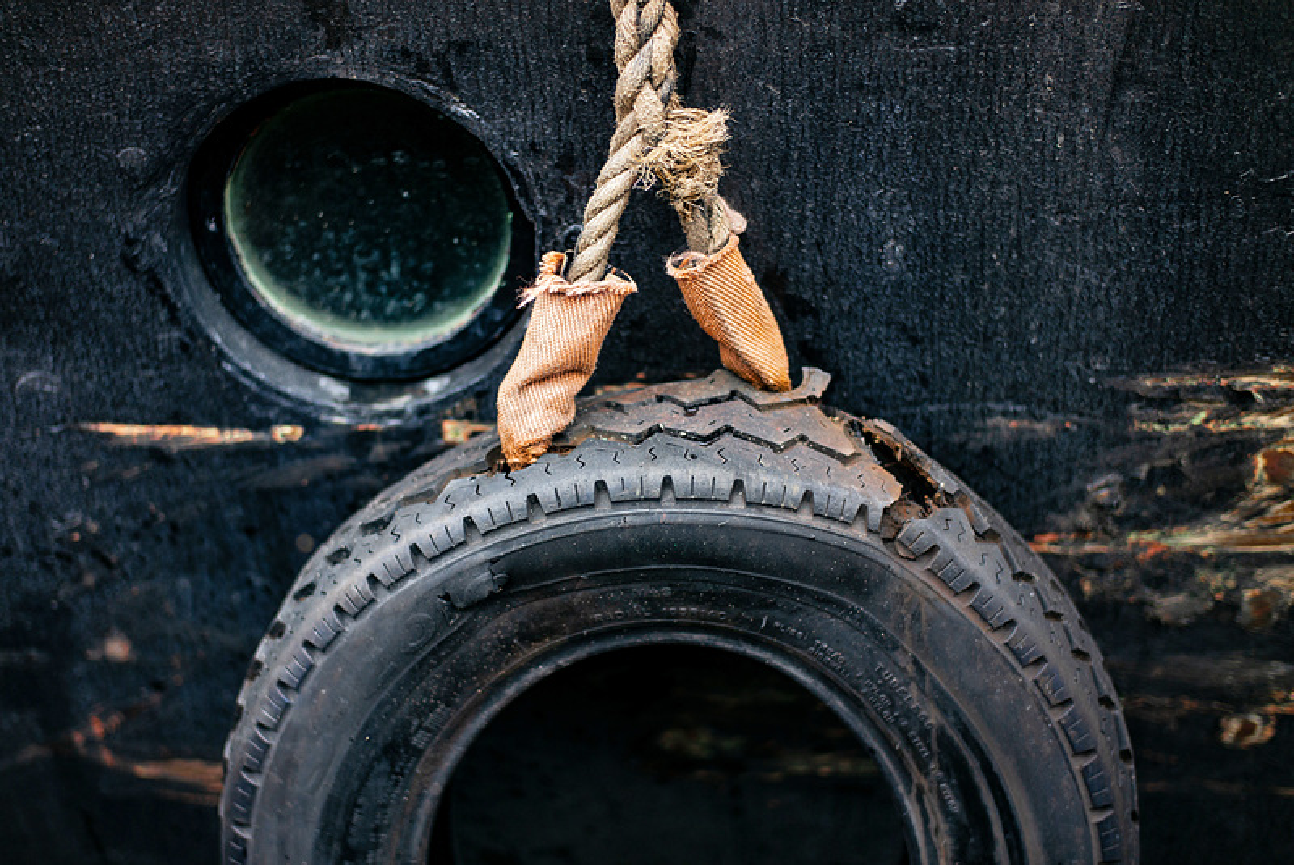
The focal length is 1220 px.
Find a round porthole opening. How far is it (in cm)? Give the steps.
Location: (359, 232)
Edge pixels: (201, 157), (515, 309)
Span in pixels = √((515 - 201)² + (309 - 157)²) = 349 px
Actual span ≈ 31.3 cm
Depth = focal length × actual span / span in pixels = 1220 × 31.3 / 349 = 109.4 cm
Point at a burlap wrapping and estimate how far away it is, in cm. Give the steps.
Location: (553, 358)
Edge pixels: (511, 466), (584, 283)
Span in pixels = √((584 - 511)² + (466 - 283)²) = 197 px
Actual span ≈ 14.7 cm
Depth = focal length × actual span / span in pixels = 1220 × 14.7 / 197 = 91.0 cm
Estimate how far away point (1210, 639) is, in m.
1.134
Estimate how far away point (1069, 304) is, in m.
1.051
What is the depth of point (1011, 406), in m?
1.083
